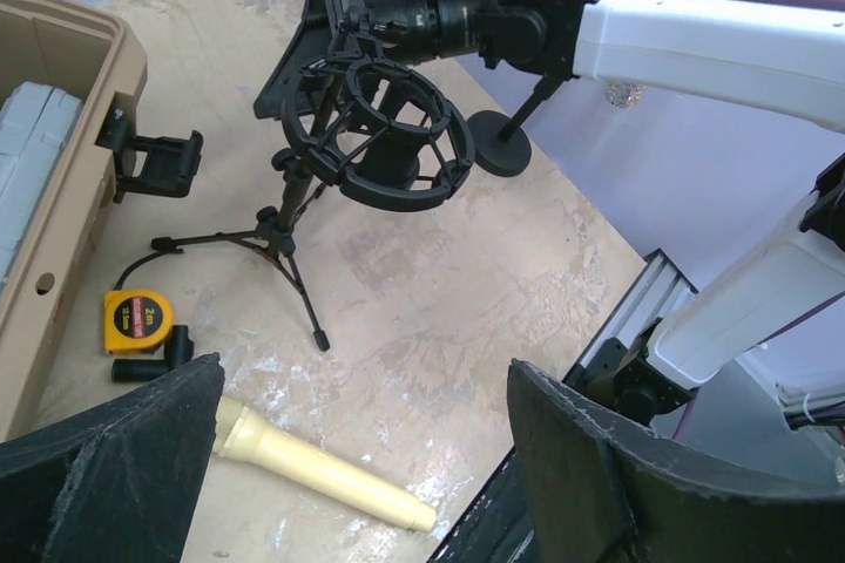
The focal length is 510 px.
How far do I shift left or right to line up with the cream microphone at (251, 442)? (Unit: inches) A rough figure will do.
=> Left by 4in.
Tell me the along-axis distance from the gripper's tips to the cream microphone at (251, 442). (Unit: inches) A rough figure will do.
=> About 4in.
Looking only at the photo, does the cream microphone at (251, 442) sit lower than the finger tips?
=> Yes.
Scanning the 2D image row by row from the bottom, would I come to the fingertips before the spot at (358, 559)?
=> No.
